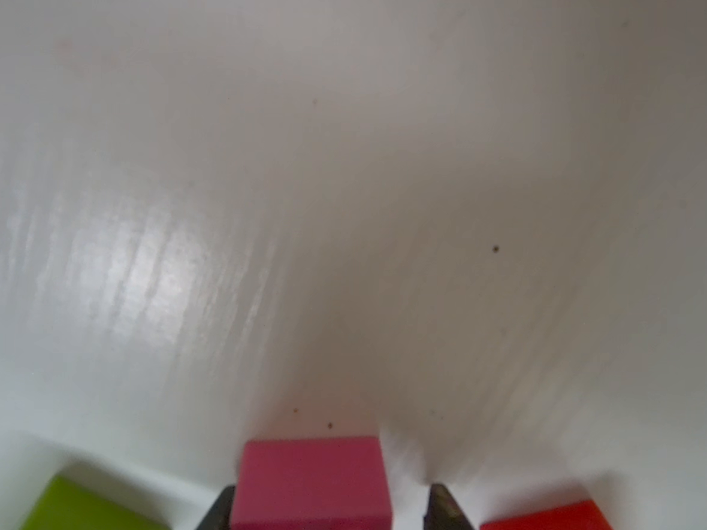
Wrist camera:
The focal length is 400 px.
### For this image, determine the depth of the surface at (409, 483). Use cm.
10.9 centimetres

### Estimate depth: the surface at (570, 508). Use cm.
11.4 centimetres

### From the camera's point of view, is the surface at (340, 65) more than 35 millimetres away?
Yes

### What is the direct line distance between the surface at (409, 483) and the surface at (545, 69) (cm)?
9.7 centimetres

